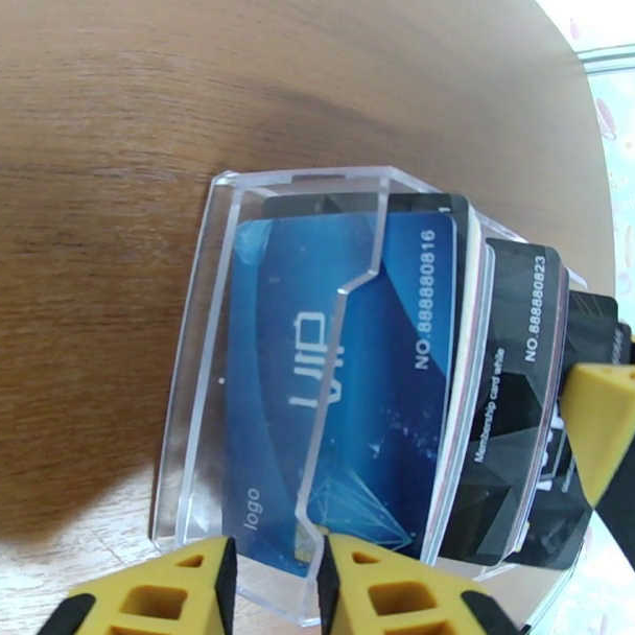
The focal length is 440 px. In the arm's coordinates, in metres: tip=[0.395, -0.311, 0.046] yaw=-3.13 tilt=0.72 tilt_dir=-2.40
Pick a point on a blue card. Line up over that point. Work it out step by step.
Blue card: pixel (346, 386)
Going straight down, the gripper lands at: (294, 546)
Offset right in the image ≈ 0.005 m
Offset up in the image ≈ 0.037 m
Image right, in the arm's axes = (cos(yaw), sin(yaw)) = (cos(-3.13), sin(-3.13)) = (-1.000, -0.012)
Image up, in the arm's axes = (-sin(yaw), cos(yaw)) = (0.012, -1.000)
Move = offset right × image right + offset up × image up = 0.005 × (-1.000, -0.012) + 0.037 × (0.012, -1.000) = (-0.005, -0.037) m
Target = tip + move = (0.395, -0.311) + (-0.005, -0.037) = (0.390, -0.348) m
Distance to move = √((-0.005)² + (-0.037)²) = 0.037 m
Lined up before the move (within 0.02 m)? 0.037 ≥ 0.02, so no
